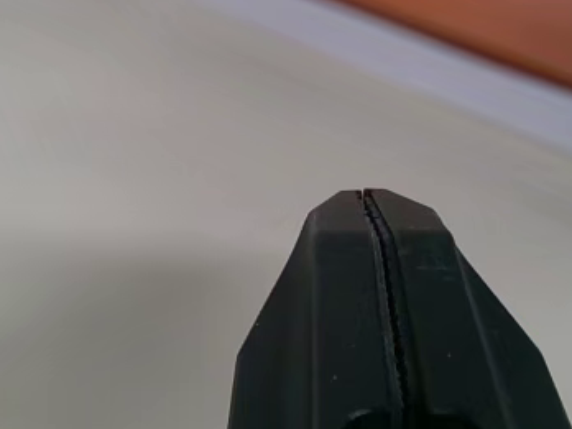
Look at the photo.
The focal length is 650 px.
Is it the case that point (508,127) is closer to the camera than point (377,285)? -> no
